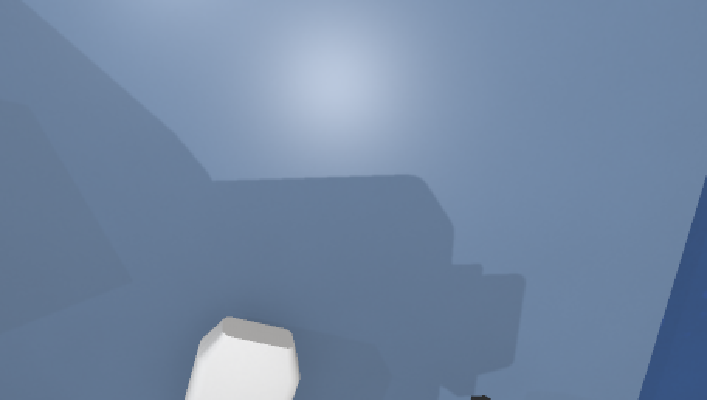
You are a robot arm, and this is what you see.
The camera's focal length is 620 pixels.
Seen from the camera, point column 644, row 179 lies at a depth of 113 millimeters.
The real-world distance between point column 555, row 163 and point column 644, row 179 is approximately 16 millimeters.
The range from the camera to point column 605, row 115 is 107 millimeters.
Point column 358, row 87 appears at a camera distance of 99 millimeters.
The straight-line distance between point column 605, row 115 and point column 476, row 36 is 26 millimeters.
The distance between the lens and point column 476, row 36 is 99 millimeters.
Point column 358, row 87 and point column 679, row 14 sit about 49 millimeters from each other.
